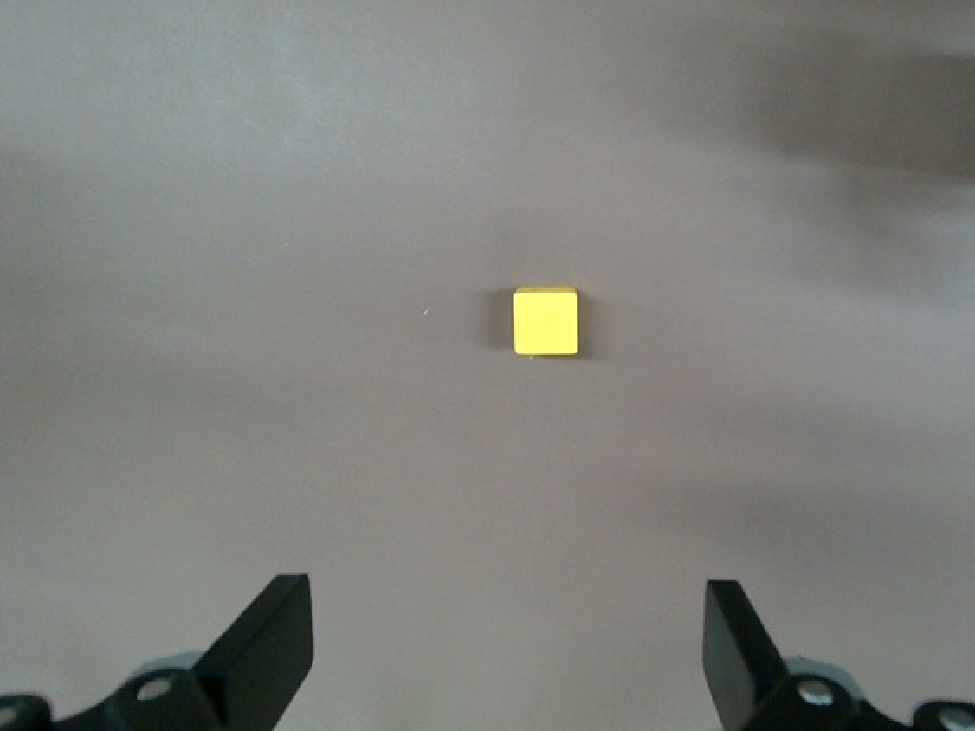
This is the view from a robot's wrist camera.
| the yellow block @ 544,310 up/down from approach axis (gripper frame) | up by 0.05 m |
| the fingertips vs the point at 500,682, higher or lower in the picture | higher |
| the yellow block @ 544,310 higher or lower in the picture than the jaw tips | higher |
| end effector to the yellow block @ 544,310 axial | 0.37 m |
